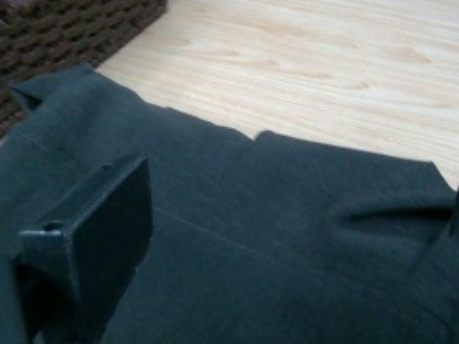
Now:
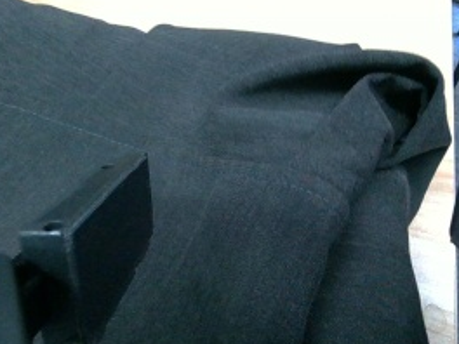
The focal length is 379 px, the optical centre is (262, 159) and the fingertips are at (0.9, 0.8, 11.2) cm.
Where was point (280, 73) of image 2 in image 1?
[383, 207]
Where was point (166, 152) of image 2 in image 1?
[274, 255]
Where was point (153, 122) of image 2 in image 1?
[262, 226]
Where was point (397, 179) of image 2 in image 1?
out of view
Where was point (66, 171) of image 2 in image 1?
[191, 265]
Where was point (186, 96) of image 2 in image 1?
[290, 205]
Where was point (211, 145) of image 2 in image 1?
[320, 260]
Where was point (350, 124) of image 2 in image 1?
[446, 260]
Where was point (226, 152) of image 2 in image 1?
[336, 269]
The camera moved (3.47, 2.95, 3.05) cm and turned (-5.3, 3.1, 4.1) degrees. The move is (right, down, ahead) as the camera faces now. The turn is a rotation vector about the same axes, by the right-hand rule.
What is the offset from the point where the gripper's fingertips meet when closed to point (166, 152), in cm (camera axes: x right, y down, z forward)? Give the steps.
Same point in image 1: (274, 255)
Lens distortion: small
With the camera's turn undone = (274, 255) rotated by (5.3, -3.1, -4.1) degrees = (259, 218)
Shift in x = 259 − 166 = 93 px
Pixels from centre = 259 − 262 = -3 px
Depth = (focal length × move right − pixels from centre × move ahead) ÷ shift = (379 × 3.47 − (-3) × 3.05) ÷ 93 = (1315.13 − (-9.15)) ÷ 93 = 1324.28 ÷ 93 = 14.2 cm
Right of the camera = (x − centre x) × depth ÷ focal length = (166 − 262) × 14.2 ÷ 379 = -3.6 cm
Down from the camera = (y − centre y) × depth ÷ focal length = (152 − 159) × 14.2 ÷ 379 = -0.3 cm
From the fingertips = (right, down, depth) − fingertips = (-3.6, -0.3, 14.2) − (0.9, 0.8, 11.2) = (-4.5, -1.1, 3.0) cm
If I closed now, would that point be between the fingertips? no
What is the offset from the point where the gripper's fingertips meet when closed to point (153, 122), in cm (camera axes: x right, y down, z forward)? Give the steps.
Same point in image 1: (262, 226)
Lens distortion: small
With the camera's turn undone = (262, 226) rotated by (5.3, -3.1, -4.1) degrees = (245, 191)
Shift in x = 245 − 153 = 92 px
Pixels from centre = 245 − 262 = -17 px
Depth = (focal length × move right − pixels from centre × move ahead) ÷ shift = (379 × 3.47 − (-17) × 3.05) ÷ 92 = (1315.13 − (-51.85)) ÷ 92 = 1366.98 ÷ 92 = 14.9 cm
Right of the camera = (x − centre x) × depth ÷ focal length = (153 − 262) × 14.9 ÷ 379 = -4.3 cm
Down from the camera = (y − centre y) × depth ÷ focal length = (122 − 159) × 14.9 ÷ 379 = -1.5 cm
From the fingertips = (right, down, depth) − fingertips = (-4.3, -1.5, 14.9) − (0.9, 0.8, 11.2) = (-5.2, -2.3, 3.7) cm
If I closed now, would that point be between the fingertips? no
